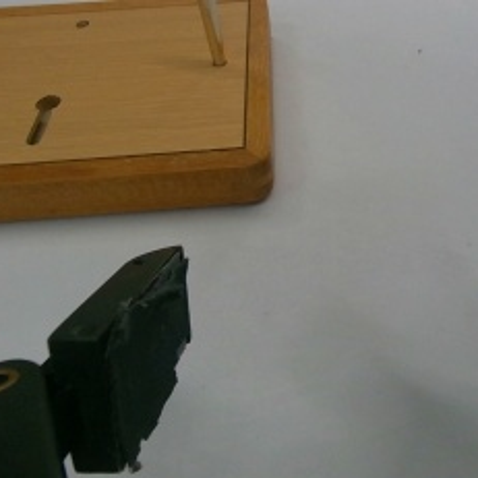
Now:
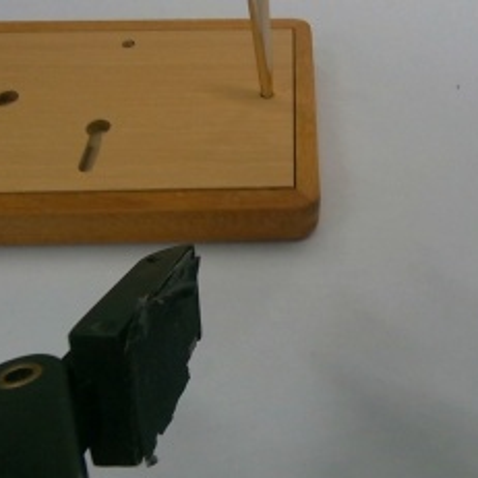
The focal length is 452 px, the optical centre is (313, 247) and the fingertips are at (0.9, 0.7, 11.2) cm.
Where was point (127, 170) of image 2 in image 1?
[75, 141]
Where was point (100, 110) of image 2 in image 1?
[51, 87]
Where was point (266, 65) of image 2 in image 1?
[215, 35]
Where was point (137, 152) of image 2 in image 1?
[86, 123]
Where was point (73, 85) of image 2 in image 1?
[25, 65]
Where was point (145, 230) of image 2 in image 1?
[96, 200]
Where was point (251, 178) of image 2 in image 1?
[200, 142]
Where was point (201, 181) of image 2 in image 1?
[149, 146]
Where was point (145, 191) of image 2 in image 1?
[92, 159]
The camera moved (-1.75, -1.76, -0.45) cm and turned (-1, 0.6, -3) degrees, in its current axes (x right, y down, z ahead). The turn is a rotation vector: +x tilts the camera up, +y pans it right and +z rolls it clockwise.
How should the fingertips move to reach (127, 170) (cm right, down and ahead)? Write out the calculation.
Same point in image 1: (75, 141)
Lens distortion: small
Corrected for the turn = (75, 141) rotated by (1, -0.6, 3) degrees = (74, 119)
Shift in x = 74 - 127 = -53 px
Pixels from centre = 74 - 313 = -239 px
Depth = (focal length * move right - pixels from centre * move ahead) / shift = (452 * (-1.75) - (-239) * (-0.45)) / (-53) = (-791 - 107.55) / (-53) = -898.55 / (-53) = 17.0 cm
Right of the camera = (x - centre x) * depth / focal length = (127 - 313) * 17.0 / 452 = -7.0 cm
Down from the camera = (y - centre y) * depth / focal length = (170 - 247) * 17.0 / 452 = -2.9 cm
Offset = (right, down, depth) - fingertips = (-7.0, -2.9, 17.0) - (0.9, 0.7, 11.2) = (-7.9, -3.6, 5.8) cm
Between the fingers? no
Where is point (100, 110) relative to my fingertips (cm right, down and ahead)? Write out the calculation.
Same point in image 1: (51, 87)
Lens distortion: small
Corrected for the turn = (51, 87) rotated by (1, -0.6, 3) degrees = (52, 63)
Shift in x = 52 - 100 = -48 px
Pixels from centre = 52 - 313 = -261 px
Depth = (focal length * move right - pixels from centre * move ahead) / shift = (452 * (-1.75) - (-261) * (-0.45)) / (-48) = (-791 - 117.45) / (-48) = -908.45 / (-48) = 18.9 cm
Right of the camera = (x - centre x) * depth / focal length = (100 - 313) * 18.9 / 452 = -8.9 cm
Down from the camera = (y - centre y) * depth / focal length = (110 - 247) * 18.9 / 452 = -5.7 cm
Offset = (right, down, depth) - fingertips = (-8.9, -5.7, 18.9) - (0.9, 0.7, 11.2) = (-9.8, -6.4, 7.7) cm
Between the fingers? no
